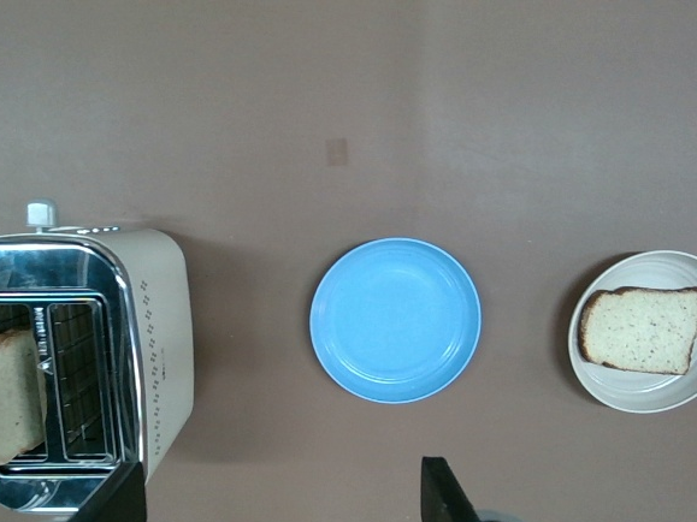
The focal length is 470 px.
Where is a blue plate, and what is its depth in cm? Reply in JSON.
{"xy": [394, 320], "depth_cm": 55.8}
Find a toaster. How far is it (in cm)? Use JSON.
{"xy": [155, 337], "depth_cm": 42.9}
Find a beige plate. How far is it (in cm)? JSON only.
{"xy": [650, 397], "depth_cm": 56.3}
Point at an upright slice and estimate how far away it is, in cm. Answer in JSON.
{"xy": [0, 402], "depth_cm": 37.3}
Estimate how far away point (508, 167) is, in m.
0.532
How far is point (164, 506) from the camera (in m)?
0.611
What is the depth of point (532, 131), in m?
0.524
